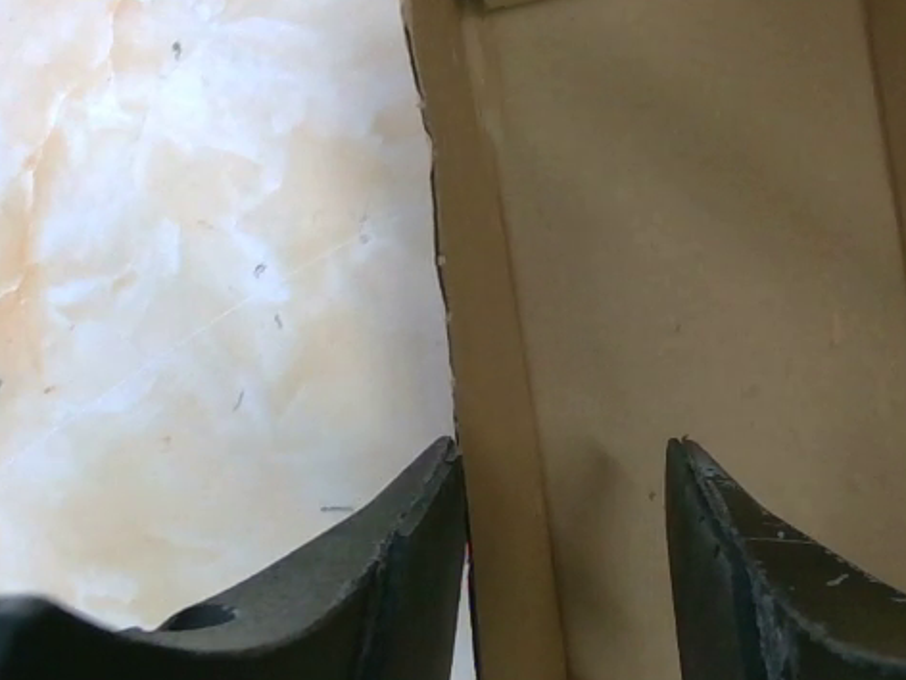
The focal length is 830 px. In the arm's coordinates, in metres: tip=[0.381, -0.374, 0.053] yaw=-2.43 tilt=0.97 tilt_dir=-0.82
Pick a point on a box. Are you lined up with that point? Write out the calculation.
Box: at (899, 168)
Spot straight below the gripper: (572, 459)
Error right in the picture ≈ 0.069 m
Error up in the picture ≈ 0.061 m
Picture right, in the arm's axes = (cos(yaw), sin(yaw)) = (cos(-2.43), sin(-2.43)) = (-0.757, -0.653)
Picture up, in the arm's axes = (-sin(yaw), cos(yaw)) = (0.653, -0.757)
Move = error right × picture right + error up × picture up = 0.069 × (-0.757, -0.653) + 0.061 × (0.653, -0.757) = (-0.012, -0.091) m
Goal = tip + move = (0.381, -0.374) + (-0.012, -0.091) = (0.369, -0.465) m
Length of the move = √((-0.012)² + (-0.091)²) = 0.092 m
Lined up (within 0.02 m)? 0.092 ≥ 0.02, so no
